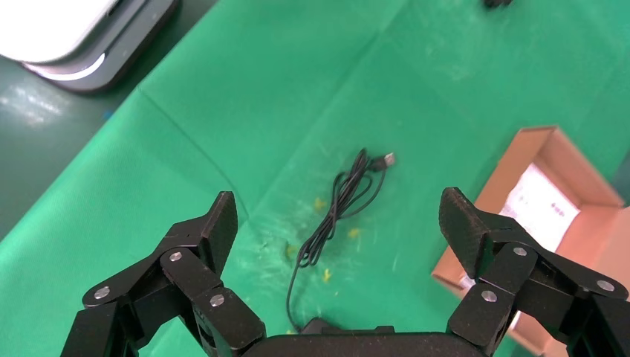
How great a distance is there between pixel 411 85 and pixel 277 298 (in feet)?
0.97

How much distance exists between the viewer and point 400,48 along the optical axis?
1.269 ft

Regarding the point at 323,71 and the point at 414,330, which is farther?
the point at 414,330

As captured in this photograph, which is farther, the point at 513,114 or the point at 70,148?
the point at 513,114

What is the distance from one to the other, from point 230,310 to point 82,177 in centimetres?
28.9

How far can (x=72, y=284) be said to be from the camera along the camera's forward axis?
11.56 inches

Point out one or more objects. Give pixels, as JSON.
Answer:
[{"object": "cord", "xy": [335, 208]}]

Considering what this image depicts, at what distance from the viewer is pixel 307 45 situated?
35.0cm

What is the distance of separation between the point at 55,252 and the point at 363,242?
0.31 meters

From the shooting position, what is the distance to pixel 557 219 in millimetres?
483

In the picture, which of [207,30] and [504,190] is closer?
[207,30]

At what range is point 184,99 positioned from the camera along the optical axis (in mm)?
314

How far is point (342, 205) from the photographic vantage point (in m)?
0.36

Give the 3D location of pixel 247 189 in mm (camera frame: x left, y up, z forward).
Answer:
(73, -8, 340)

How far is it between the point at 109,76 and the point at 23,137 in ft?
0.30

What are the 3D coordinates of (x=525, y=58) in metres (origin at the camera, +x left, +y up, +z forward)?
(-0.294, 0.175, 0.454)

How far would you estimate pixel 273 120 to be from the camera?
0.34 meters

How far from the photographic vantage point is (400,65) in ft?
1.27
